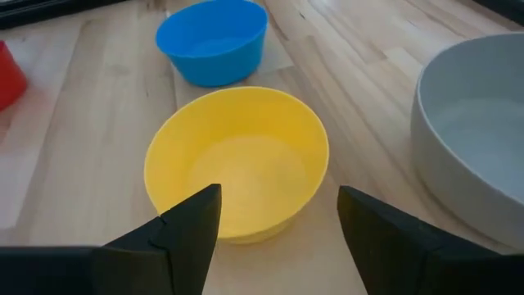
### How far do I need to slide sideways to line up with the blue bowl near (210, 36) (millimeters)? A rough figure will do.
left: 72 millimetres

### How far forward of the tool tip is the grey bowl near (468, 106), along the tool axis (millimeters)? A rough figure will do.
121 millimetres

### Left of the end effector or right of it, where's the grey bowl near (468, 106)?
right

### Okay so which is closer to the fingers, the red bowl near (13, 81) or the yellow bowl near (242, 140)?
the yellow bowl

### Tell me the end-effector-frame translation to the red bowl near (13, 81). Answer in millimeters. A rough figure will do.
left: 302 millimetres / up: 21 millimetres / forward: 224 millimetres

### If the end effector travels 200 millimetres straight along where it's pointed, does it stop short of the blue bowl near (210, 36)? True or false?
true

